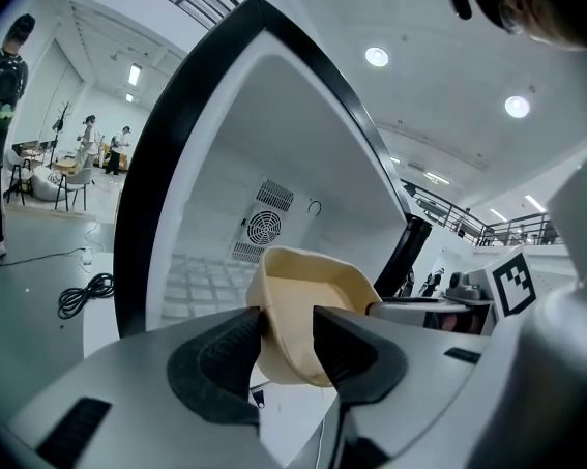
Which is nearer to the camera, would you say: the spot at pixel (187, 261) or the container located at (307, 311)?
the container located at (307, 311)
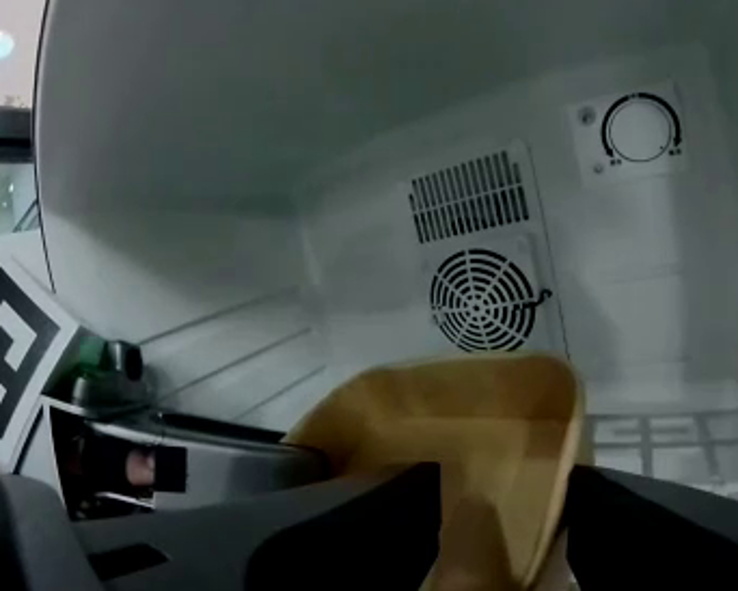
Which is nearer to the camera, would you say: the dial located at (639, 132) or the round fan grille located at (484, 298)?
the dial
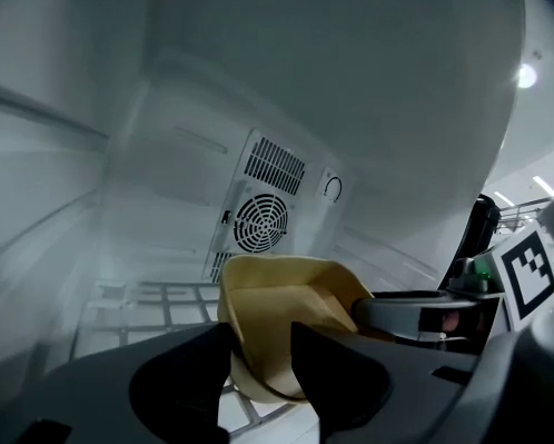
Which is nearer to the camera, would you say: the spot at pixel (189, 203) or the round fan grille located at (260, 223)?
the spot at pixel (189, 203)
